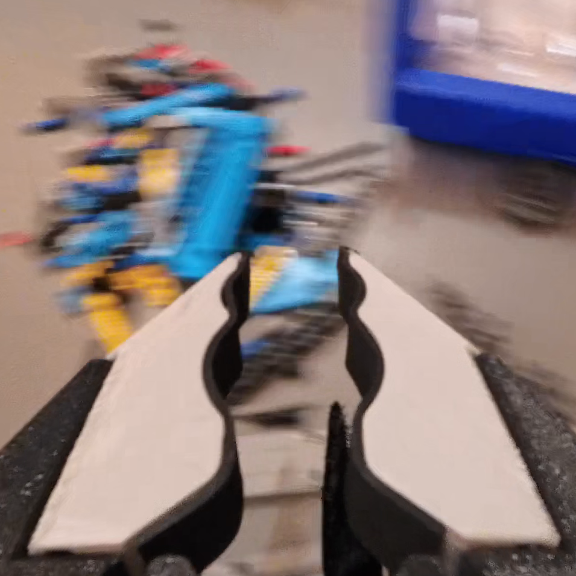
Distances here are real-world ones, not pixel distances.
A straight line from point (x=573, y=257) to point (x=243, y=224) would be 0.168 m long.
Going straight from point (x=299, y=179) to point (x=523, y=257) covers 0.126 m.
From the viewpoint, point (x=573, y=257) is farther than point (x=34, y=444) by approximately 0.164 m.
